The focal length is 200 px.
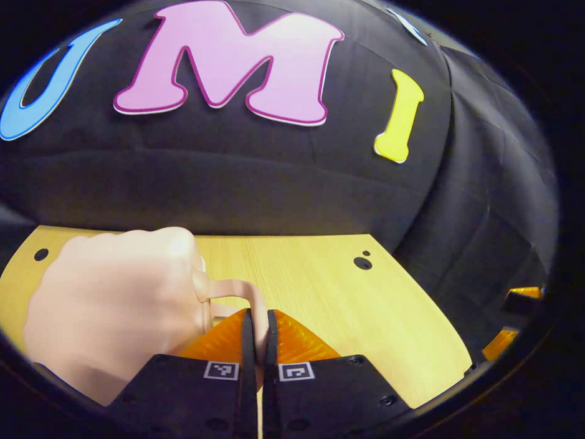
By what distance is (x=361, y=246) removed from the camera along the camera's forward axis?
617 millimetres

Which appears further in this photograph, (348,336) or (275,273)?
(275,273)

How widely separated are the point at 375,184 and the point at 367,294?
328mm

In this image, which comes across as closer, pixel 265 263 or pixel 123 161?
pixel 123 161

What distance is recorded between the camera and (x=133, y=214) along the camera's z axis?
0.33 metres

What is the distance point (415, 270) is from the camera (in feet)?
2.56

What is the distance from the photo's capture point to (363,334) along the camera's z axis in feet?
1.07

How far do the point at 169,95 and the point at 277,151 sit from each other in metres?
0.23

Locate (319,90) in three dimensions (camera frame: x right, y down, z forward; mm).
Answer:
(62, -267, 295)

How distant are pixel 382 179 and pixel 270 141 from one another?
13.84 inches

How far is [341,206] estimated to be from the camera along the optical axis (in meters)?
0.53

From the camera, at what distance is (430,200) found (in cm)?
69.8

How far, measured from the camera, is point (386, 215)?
627mm

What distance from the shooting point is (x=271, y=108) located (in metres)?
0.29

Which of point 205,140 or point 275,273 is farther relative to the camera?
point 275,273

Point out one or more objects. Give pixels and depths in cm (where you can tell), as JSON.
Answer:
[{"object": "small pale pink suitcase", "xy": [113, 299]}, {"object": "wooden table", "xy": [337, 292], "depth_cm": 42.0}]

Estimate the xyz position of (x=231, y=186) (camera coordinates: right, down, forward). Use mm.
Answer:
(-119, -74, 375)

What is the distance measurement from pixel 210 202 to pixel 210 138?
15.3cm
